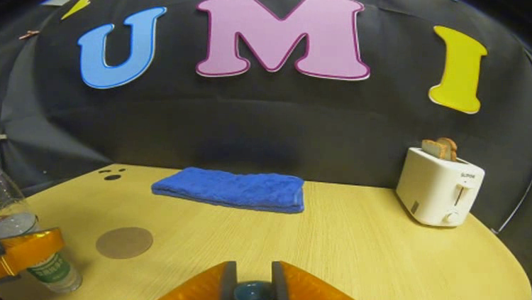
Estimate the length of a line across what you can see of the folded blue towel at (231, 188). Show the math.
True size ≈ 33.1 cm
Edge pixels: (157, 181), (303, 196)
Apparent size = sqrt((303 - 157)^2 + (196 - 181)^2) = 147 px
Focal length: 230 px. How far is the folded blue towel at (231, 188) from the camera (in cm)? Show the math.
Distance = focal length * true size / apparent size = 230 * 33.1 / 147 = 51.8 cm
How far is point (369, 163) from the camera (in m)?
0.53
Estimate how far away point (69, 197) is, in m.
0.43
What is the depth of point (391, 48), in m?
0.35
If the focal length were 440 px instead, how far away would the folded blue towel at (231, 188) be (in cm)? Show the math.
Distance = focal length * true size / apparent size = 440 * 33.1 / 147 = 99.1 cm
